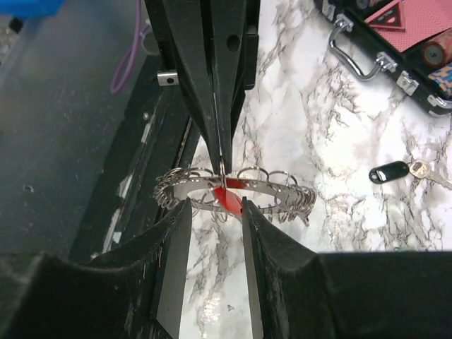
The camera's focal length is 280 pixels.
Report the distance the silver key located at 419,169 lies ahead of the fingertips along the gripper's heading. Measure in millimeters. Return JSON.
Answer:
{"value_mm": 143}
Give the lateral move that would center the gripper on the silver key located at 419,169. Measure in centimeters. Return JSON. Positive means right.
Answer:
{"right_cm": 25.0}
